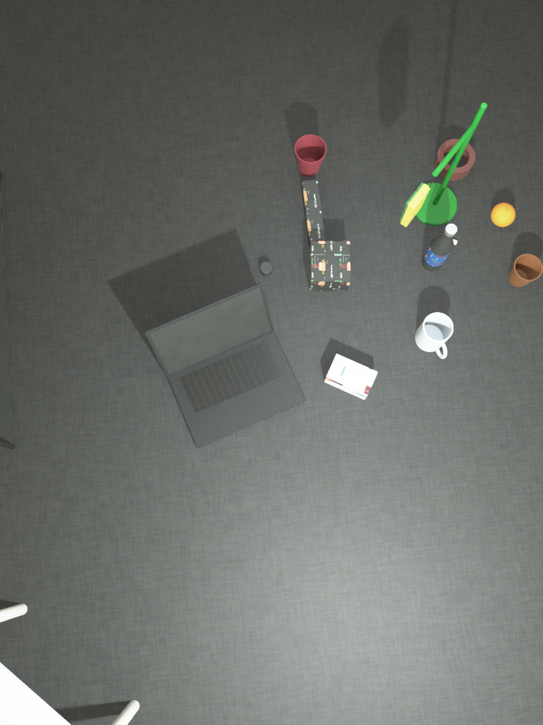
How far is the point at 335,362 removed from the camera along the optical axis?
6.352ft

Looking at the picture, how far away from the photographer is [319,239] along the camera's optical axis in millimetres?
2057

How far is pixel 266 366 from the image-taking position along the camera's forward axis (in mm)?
1995

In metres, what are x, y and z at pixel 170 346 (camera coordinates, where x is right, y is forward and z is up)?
(-0.268, 1.902, 0.042)

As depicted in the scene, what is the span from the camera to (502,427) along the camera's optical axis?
1.971 m

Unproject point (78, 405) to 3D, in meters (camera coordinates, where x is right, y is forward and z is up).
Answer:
(-0.536, 1.980, -0.119)

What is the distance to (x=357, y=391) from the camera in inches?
75.89

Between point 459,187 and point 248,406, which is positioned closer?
point 248,406

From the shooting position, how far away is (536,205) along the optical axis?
2126 millimetres

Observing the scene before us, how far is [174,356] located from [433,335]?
2.404 ft

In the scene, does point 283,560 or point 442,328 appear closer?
point 283,560

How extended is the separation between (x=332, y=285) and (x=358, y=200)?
0.986 feet

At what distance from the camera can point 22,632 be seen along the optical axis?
1841mm

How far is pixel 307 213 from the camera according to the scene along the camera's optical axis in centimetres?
207.6

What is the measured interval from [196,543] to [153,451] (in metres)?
0.272

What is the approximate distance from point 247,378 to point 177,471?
0.320 metres
